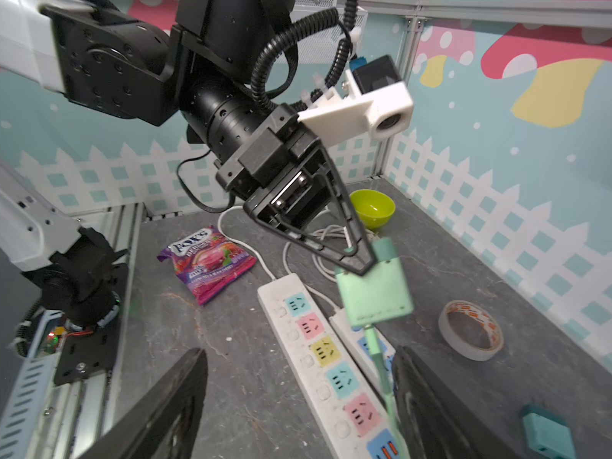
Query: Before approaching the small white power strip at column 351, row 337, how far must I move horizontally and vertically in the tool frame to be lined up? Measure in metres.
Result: right: 0.076 metres, then down: 0.239 metres
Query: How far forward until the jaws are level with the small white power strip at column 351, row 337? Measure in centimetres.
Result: 22.1 centimetres
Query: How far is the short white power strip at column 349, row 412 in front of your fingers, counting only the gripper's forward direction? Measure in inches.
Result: 5.0 inches
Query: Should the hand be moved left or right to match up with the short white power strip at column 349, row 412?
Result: right
